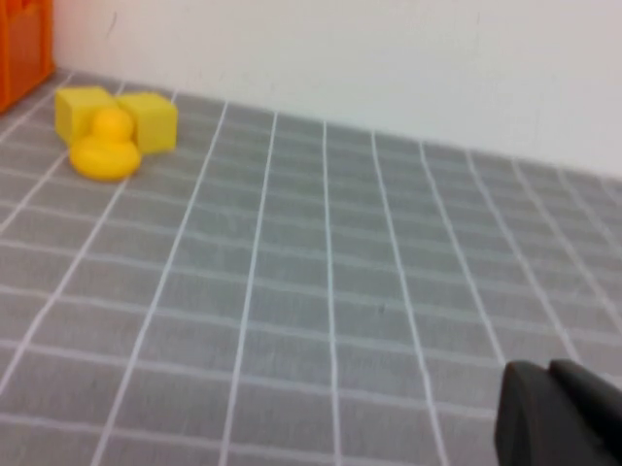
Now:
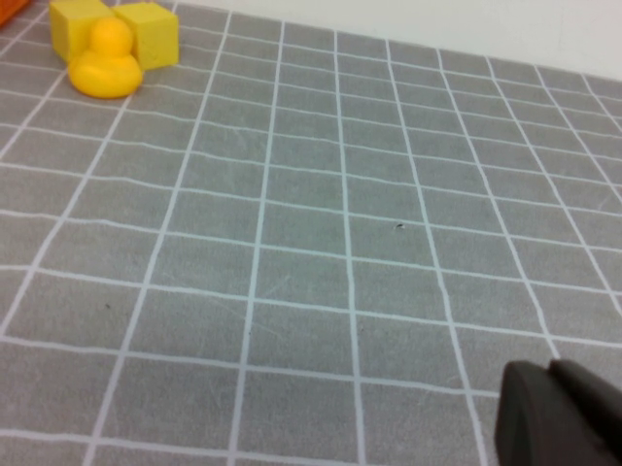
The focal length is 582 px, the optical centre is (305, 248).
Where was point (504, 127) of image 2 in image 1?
[483, 217]
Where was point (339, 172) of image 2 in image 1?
[325, 255]
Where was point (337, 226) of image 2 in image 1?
[322, 308]
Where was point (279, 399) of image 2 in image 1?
out of view
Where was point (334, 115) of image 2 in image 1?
[322, 200]
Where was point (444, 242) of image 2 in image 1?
[425, 325]
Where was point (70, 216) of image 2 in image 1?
[62, 292]
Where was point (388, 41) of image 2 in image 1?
[374, 132]
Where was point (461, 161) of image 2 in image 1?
[442, 249]
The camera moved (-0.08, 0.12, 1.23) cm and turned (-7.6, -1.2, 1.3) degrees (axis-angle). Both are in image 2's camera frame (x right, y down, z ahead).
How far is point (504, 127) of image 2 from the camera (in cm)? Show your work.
In image 1: (483, 217)
Lens distortion: small
With the camera's turn undone = (483, 217) rotated by (7.6, 1.2, -1.3) degrees = (498, 134)
Disparity in y = 134 - 127 = 7 px, too small to triangulate
Depth by eye ≈ 46.8 cm
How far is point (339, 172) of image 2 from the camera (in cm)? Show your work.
In image 1: (325, 255)
Lens distortion: small
With the camera's turn undone = (325, 255) rotated by (7.6, 1.2, -1.3) degrees = (337, 177)
Disparity in y = 177 - 172 = 5 px, too small to triangulate
Depth by eye ≈ 38.3 cm
